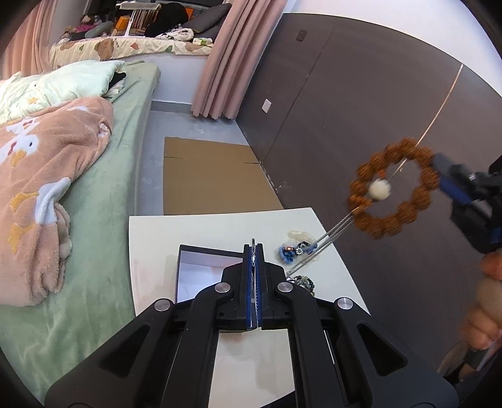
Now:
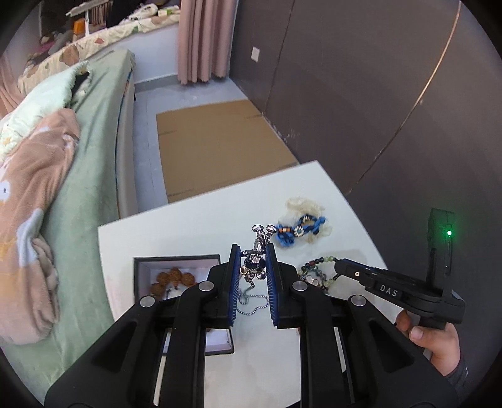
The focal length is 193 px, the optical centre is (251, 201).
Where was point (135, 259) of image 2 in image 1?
[181, 244]
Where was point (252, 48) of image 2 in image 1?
[265, 99]
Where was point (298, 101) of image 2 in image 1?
[296, 157]
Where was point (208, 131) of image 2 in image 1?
[210, 167]
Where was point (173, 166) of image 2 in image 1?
[174, 189]
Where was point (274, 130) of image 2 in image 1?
[268, 179]
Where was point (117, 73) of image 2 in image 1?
[148, 86]
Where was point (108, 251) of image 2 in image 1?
[138, 238]
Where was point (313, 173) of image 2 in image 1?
[308, 215]
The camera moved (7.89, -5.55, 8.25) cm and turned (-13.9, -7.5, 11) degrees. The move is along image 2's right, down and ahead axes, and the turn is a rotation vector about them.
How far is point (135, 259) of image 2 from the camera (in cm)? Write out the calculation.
In image 1: (181, 244)
Lens distortion: too large to triangulate
Estimated depth ≈ 18.6 cm
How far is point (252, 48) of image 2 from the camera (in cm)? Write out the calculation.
In image 1: (265, 99)
Lens distortion: too large to triangulate
Estimated depth ≈ 101.1 cm
